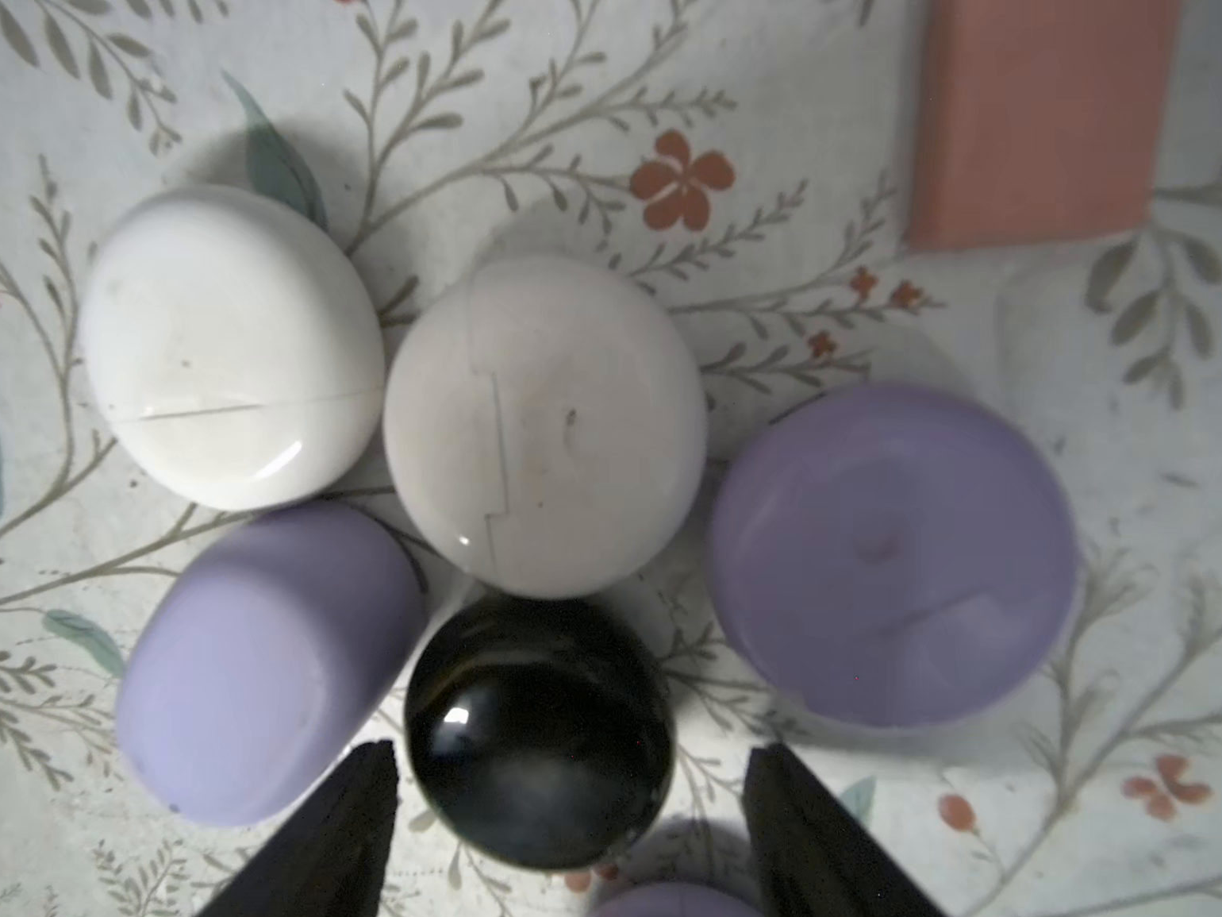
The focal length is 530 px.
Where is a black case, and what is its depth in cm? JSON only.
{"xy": [537, 736], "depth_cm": 8.8}
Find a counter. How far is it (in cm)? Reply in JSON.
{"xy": [3, 741], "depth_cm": 13.8}
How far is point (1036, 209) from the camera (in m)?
0.071
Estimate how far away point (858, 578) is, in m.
0.073
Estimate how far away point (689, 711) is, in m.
0.105
